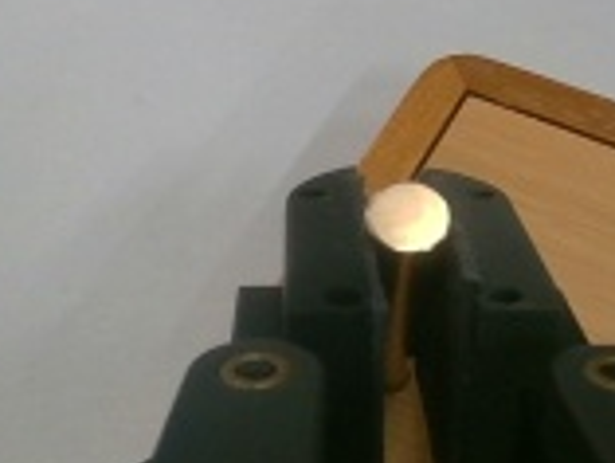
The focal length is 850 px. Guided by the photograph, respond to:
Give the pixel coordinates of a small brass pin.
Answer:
[409, 217]

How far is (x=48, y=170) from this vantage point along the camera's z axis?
0.147 metres

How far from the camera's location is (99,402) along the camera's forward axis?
130 mm

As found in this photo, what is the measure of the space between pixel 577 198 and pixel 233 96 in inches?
2.67

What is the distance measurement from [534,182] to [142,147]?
0.069 m

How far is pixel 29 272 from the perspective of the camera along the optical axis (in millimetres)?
138

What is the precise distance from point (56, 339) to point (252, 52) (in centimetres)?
6.7

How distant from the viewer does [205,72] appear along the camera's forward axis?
0.161m

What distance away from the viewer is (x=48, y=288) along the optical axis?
0.450ft

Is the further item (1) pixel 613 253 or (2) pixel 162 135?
(2) pixel 162 135

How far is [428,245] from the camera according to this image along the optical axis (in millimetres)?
90

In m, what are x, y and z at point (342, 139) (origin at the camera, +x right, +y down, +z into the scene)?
(0.007, -0.017, 0.158)

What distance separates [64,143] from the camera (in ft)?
0.491

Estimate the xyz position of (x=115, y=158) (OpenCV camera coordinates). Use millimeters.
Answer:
(-33, -13, 150)

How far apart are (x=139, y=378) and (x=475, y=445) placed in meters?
0.069

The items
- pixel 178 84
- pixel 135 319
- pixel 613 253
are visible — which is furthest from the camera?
pixel 178 84

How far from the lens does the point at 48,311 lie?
0.444ft

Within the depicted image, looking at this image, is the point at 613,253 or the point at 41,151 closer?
the point at 613,253
